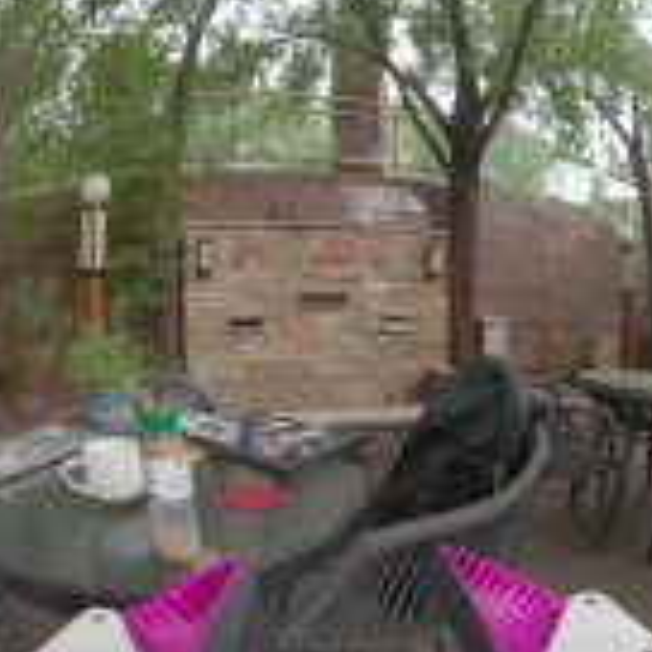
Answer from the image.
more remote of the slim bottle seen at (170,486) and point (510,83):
Point (510,83).
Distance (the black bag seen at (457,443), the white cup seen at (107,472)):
2.0 ft.
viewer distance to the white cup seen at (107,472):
1.6 ft.
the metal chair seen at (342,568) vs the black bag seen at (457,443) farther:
The black bag.
